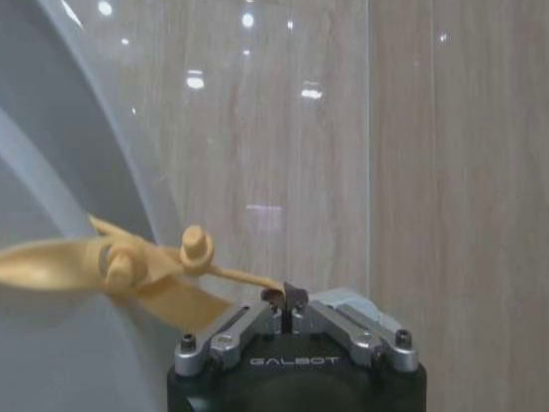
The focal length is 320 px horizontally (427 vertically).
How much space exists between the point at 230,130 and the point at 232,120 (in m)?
0.017

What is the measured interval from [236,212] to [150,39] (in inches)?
13.25

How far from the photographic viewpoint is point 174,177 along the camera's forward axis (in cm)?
66.9

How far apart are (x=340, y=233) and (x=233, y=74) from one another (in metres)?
0.345

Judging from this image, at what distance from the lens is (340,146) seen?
69.7 centimetres

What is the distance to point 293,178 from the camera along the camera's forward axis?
0.688m

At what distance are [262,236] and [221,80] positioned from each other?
0.875ft

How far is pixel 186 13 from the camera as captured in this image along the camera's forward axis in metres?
0.691

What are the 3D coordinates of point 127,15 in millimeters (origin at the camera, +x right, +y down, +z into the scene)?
(-319, -309, 681)

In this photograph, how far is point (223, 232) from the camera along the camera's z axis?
668 millimetres

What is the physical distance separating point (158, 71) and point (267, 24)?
0.250m

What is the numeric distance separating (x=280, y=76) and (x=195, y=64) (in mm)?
185

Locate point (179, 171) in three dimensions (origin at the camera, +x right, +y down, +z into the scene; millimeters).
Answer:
(-200, -55, 671)

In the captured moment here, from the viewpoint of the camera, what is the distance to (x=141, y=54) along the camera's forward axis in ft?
2.228

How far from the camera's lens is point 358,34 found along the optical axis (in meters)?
0.720

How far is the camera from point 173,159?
671 mm

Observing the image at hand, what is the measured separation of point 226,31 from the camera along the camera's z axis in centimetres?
69.7

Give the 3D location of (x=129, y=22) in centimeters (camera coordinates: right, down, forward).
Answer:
(-31.4, -29.7, 68.1)
